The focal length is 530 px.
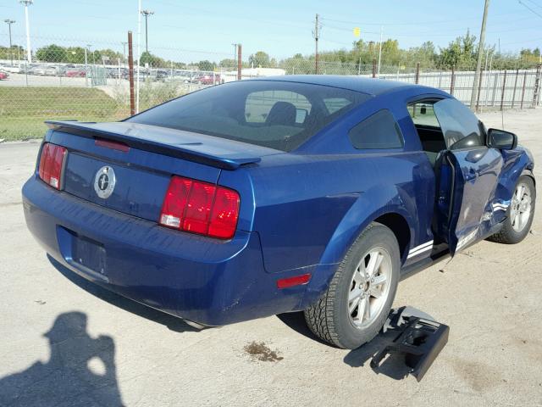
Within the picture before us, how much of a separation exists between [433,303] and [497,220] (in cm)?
121

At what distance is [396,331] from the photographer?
3.20 metres

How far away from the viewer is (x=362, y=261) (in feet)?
9.53

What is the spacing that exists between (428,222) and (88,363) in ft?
7.21

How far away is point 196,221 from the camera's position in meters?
2.32

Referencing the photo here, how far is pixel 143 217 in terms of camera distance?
8.11 feet

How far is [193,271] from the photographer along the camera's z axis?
7.39 ft

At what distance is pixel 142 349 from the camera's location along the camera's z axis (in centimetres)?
287

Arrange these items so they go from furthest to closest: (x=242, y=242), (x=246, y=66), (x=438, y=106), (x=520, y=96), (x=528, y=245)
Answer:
(x=520, y=96) → (x=246, y=66) → (x=528, y=245) → (x=438, y=106) → (x=242, y=242)

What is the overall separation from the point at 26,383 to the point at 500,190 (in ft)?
12.1

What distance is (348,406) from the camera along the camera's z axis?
2.48 m

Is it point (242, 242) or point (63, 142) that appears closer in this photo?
point (242, 242)

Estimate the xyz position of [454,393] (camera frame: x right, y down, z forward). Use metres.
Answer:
(0.90, 0.93, 2.62)

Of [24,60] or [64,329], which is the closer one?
[64,329]

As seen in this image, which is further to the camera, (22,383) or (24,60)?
(24,60)

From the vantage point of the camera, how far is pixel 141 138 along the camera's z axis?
8.43 feet

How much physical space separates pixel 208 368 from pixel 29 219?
1.38 metres

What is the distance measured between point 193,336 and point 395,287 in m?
1.25

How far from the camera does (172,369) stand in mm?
2707

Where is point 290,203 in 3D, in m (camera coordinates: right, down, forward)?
(0.09, 0.00, 2.40)

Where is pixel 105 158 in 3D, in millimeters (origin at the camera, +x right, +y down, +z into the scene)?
(-828, -227, 2654)

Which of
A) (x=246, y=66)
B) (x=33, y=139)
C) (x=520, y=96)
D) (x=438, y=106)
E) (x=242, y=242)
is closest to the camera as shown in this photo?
(x=242, y=242)

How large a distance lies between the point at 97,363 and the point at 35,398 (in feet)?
1.21
